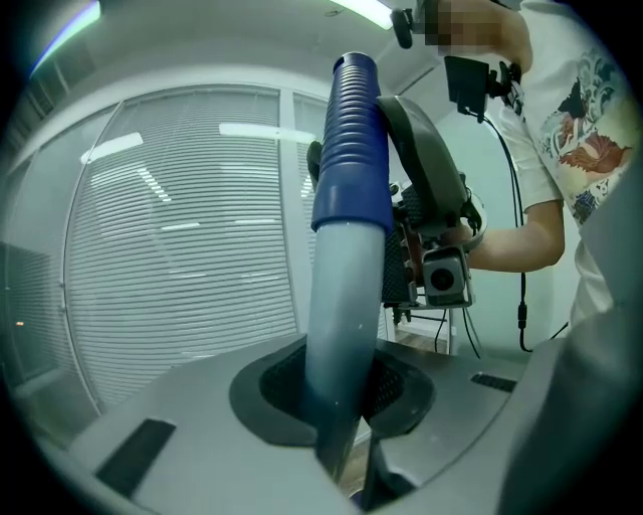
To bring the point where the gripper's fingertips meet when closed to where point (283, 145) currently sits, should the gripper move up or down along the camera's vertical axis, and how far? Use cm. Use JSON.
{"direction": "up", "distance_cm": 67.5}

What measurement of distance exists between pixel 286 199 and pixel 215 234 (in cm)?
35.3

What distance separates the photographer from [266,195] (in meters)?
0.653

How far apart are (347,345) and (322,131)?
3.916ft

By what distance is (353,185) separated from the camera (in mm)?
76

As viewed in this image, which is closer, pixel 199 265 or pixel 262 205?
pixel 199 265

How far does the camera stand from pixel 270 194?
662mm

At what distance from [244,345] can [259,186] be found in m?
0.706

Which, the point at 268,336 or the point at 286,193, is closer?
the point at 268,336

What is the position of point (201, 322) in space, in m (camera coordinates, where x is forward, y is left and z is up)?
(0.469, 0.482, -0.255)

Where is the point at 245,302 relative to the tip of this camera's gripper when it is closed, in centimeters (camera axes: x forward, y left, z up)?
(44.7, 32.7, -12.9)

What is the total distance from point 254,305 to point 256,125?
974 millimetres

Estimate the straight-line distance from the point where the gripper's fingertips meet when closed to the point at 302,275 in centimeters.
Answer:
56.1

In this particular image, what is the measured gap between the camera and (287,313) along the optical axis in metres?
0.619

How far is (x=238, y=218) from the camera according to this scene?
589 millimetres

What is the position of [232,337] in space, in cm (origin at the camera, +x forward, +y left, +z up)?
(51.0, 36.8, -32.2)

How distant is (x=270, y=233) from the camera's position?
0.640 metres

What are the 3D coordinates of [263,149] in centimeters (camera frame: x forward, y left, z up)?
(67.1, 32.3, 57.3)

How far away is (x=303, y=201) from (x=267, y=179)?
210mm

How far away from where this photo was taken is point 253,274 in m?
0.588

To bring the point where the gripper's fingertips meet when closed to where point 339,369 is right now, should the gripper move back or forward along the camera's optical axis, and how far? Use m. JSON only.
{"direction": "back", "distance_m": 0.043}

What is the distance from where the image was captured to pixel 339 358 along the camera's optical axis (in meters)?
0.068

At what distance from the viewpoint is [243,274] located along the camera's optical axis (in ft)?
1.872

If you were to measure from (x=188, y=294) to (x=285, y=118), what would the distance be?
1101 millimetres
